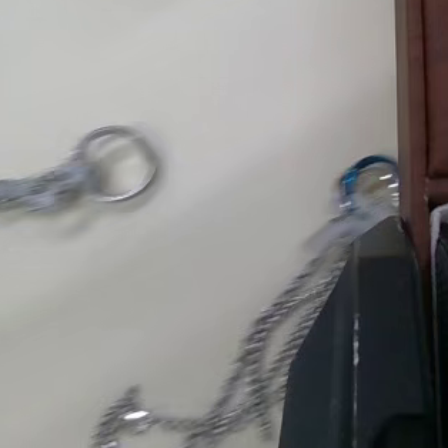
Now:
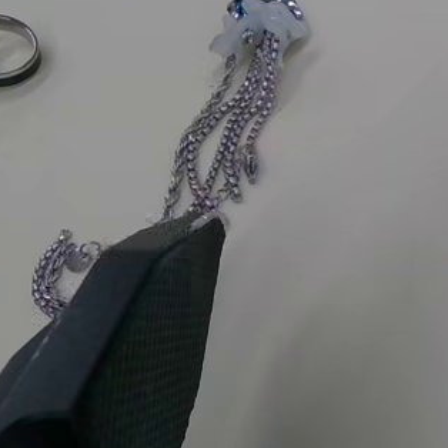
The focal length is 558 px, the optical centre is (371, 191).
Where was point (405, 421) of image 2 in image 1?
out of view
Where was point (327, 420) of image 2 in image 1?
out of view
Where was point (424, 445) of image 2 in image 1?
out of view
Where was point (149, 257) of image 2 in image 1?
on the gripper
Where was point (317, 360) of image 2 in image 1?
out of view
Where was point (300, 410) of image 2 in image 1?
out of view
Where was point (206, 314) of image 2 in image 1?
on the gripper
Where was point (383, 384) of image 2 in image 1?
out of view
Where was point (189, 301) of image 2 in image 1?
on the gripper
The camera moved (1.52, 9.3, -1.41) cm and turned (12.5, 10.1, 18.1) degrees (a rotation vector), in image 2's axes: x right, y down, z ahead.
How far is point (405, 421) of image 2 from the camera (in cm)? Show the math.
Same point in image 1: out of view, so can't triangulate
Estimated depth ≈ 11.1 cm
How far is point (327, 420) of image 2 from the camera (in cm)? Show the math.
Same point in image 1: out of view, so can't triangulate
Estimated depth ≈ 11.0 cm
